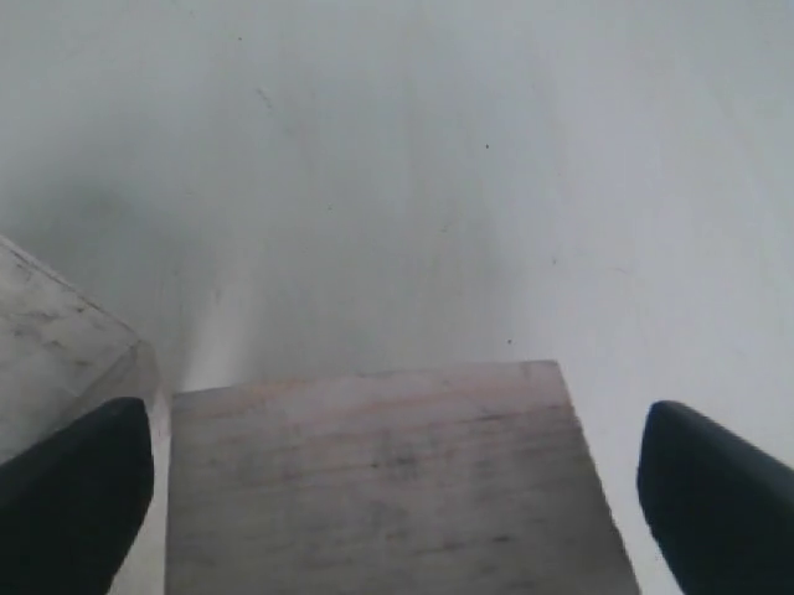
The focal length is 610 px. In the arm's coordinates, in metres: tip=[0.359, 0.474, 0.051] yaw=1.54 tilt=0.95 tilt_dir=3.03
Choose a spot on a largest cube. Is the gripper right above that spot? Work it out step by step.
Largest cube: at (379, 471)
Spot straight below the gripper: (392, 435)
Offset right in the picture ≈ -0.003 m
Offset up in the picture ≈ -0.008 m
Picture right, in the arm's axes = (cos(yaw), sin(yaw)) = (cos(1.54), sin(1.54)) = (0.031, 1.000)
Picture up, in the arm's axes = (-sin(yaw), cos(yaw)) = (-1.000, 0.031)
Move = offset right × picture right + offset up × picture up = -0.003 × (0.031, 1.000) + (-0.008) × (-1.000, 0.031) = (0.008, -0.003) m
New position = tip + move = (0.359, 0.474) + (0.008, -0.003) = (0.367, 0.471) m
Distance to move = √(0.008² + (-0.003)²) = 0.009 m
Lined up (within 0.02 m)? 0.009 < 0.02, so yes
